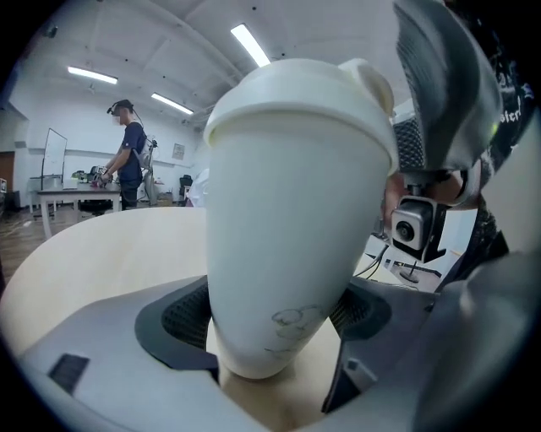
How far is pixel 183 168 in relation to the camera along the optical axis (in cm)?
423.4

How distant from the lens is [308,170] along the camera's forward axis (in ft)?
0.123

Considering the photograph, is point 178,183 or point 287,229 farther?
point 178,183

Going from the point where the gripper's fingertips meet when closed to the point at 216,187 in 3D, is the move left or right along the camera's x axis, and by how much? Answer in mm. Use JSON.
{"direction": "left", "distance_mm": 29}

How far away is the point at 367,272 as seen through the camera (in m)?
0.277

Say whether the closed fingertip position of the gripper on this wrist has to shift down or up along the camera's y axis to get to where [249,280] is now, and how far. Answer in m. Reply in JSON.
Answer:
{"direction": "up", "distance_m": 0.028}

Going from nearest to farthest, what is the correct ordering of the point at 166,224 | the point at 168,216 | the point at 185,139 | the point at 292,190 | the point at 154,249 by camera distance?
the point at 292,190 → the point at 154,249 → the point at 166,224 → the point at 168,216 → the point at 185,139

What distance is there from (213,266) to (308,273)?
0.042 meters

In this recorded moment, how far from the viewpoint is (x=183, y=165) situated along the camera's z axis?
4207 millimetres

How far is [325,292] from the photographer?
0.048 meters

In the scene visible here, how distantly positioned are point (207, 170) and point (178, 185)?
4326 millimetres

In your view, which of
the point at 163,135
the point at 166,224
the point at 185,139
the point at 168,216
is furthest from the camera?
the point at 185,139

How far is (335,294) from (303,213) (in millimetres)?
46

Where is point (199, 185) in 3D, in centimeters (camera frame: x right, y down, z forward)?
(-61.2, -25.9, 101.2)

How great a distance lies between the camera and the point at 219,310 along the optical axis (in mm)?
59

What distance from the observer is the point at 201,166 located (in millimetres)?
4193

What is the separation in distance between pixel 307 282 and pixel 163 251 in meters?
0.303

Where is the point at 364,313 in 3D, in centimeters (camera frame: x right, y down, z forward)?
(4.7, 4.9, 4.5)

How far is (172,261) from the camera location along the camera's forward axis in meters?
0.201

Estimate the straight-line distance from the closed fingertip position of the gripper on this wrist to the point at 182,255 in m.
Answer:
0.227

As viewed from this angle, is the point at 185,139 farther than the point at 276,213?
Yes

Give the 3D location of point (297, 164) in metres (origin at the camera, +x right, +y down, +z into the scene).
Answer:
(0.008, -0.016, 0.038)

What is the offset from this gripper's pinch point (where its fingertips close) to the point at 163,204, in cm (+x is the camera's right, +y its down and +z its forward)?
(-362.7, -40.4, 347.5)

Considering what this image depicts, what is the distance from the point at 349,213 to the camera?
0.041 metres

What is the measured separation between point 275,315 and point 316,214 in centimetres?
4.7

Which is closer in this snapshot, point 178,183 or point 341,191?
point 341,191
